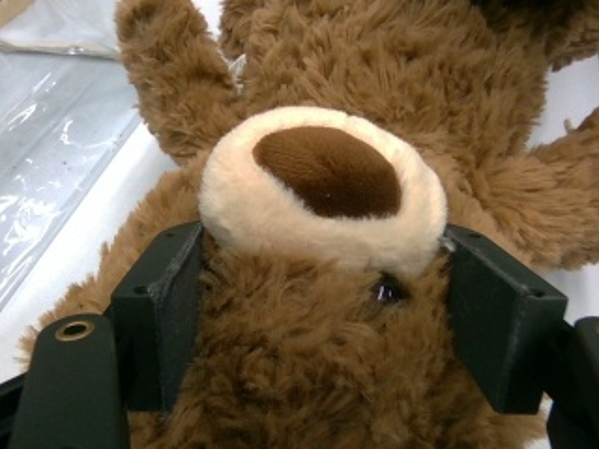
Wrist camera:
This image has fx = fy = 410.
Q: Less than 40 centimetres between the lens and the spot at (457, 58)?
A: Yes.
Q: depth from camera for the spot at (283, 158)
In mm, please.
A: Roughly 101 millimetres.
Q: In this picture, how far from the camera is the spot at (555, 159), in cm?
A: Roughly 15.4 centimetres.
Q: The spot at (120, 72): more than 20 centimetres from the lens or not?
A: Yes.
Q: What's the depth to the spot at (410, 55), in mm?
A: Roughly 156 millimetres.
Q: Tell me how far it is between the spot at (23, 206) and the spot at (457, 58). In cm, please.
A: Roughly 25.3 centimetres.
